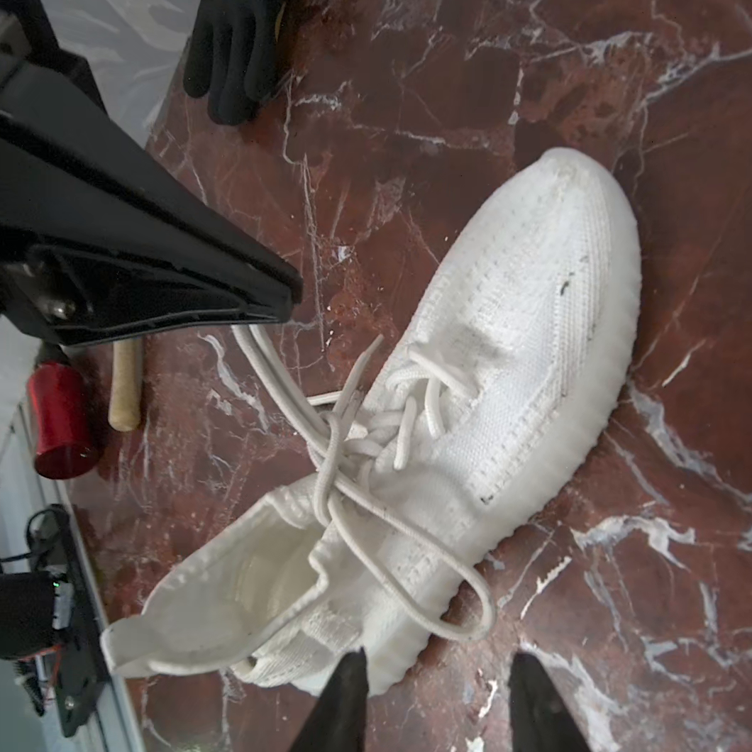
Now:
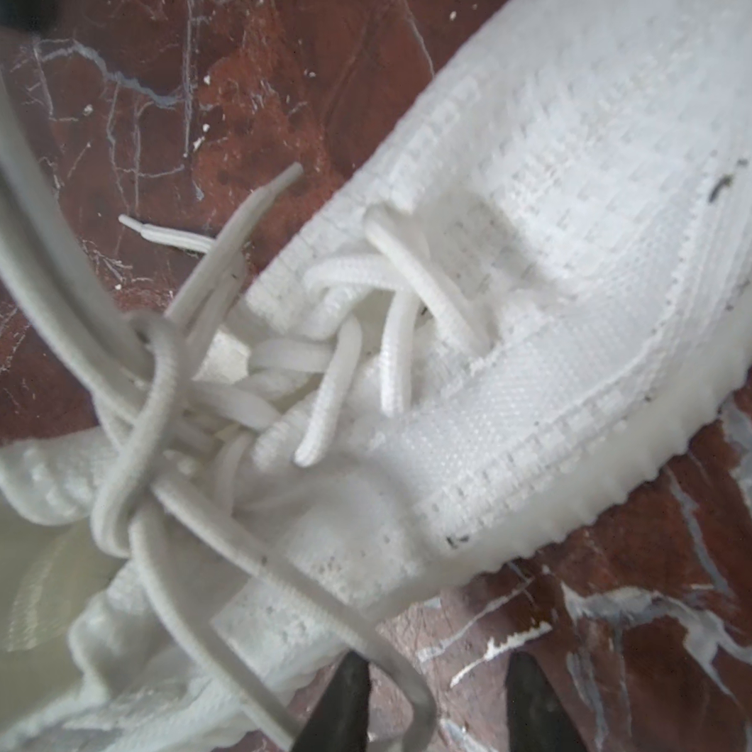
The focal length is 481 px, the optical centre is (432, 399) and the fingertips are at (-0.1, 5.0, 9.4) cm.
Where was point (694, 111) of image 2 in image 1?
[549, 257]
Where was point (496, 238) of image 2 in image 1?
[476, 341]
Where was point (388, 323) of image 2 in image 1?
[426, 394]
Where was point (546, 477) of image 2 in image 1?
[524, 451]
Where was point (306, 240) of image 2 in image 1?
[386, 369]
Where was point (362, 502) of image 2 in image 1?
[434, 490]
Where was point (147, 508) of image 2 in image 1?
[334, 494]
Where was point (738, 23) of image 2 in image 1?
[556, 216]
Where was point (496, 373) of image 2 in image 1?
[485, 404]
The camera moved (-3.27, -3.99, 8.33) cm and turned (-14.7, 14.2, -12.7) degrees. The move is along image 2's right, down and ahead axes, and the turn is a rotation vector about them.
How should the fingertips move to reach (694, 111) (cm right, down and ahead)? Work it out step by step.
Same point in image 1: (549, 257)
Lens distortion: small
Without the rotation = (549, 257) rotated by (14.7, -14.2, 12.7) degrees = (478, 137)
Disparity in x = 478 − 694 = -216 px
Pixels from centre = 478 − 432 = 46 px
Depth = (focal length × move right − pixels from centre × move ahead) ÷ disparity = (481 × (-3.27) − 46 × 8.33) ÷ (-216) = (-1572.87 − 383.18) ÷ (-216) = -1956.05 ÷ (-216) = 9.1 cm
Right of the camera ≈ 4.9 cm
Down from the camera ≈ -5.1 cm
Offset = (right, down, depth) − fingertips = (4.9, -5.1, 9.1) − (-0.1, 5.0, 9.4) = (5.0, -10.1, -0.3) cm
Between the fingers? no
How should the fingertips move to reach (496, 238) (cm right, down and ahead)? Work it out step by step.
Same point in image 1: (476, 341)
Lens distortion: small
Without the rotation = (476, 341) rotated by (14.7, -14.2, 12.7) degrees = (382, 207)
Disparity in x = 382 − 496 = -114 px
Pixels from centre = 382 − 432 = -50 px
Depth = (focal length × move right − pixels from centre × move ahead) ÷ disparity = (481 × (-3.27) − (-50) × 8.33) ÷ (-114) = (-1572.87 − (-416.5)) ÷ (-114) = -1156.37 ÷ (-114) = 10.1 cm
Right of the camera ≈ 1.3 cm
Down from the camera ≈ -3.2 cm
Offset = (right, down, depth) − fingertips = (1.3, -3.2, 10.1) − (-0.1, 5.0, 9.4) = (1.4, -8.2, 0.7) cm
Between the fingers? no
